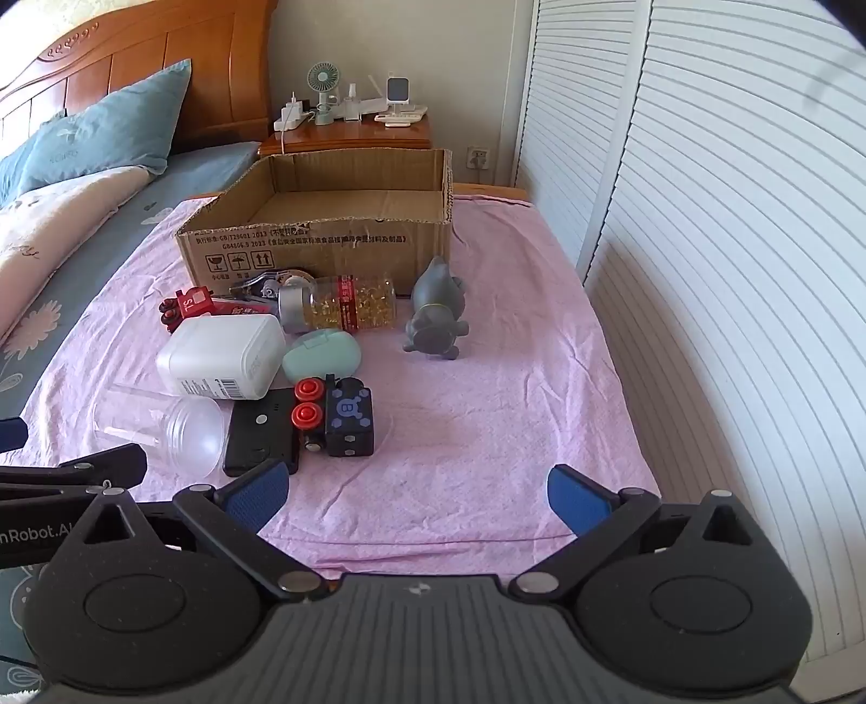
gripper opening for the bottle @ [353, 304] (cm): 4.1
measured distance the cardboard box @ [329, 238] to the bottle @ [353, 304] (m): 0.063
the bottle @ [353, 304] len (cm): 9.2
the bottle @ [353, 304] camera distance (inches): 11.9
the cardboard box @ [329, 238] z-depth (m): 0.312
